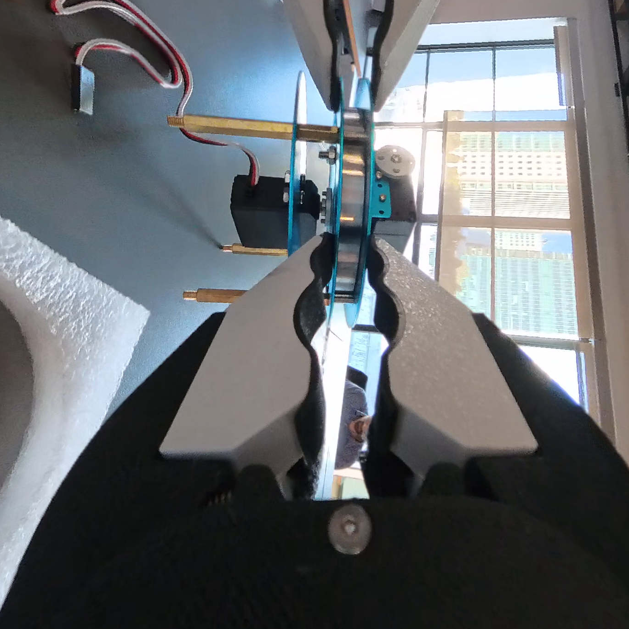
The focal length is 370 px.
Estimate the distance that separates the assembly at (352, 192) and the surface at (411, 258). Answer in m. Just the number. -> 3.80
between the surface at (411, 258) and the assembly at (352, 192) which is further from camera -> surface at (411, 258)
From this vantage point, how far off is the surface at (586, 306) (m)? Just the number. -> 3.05
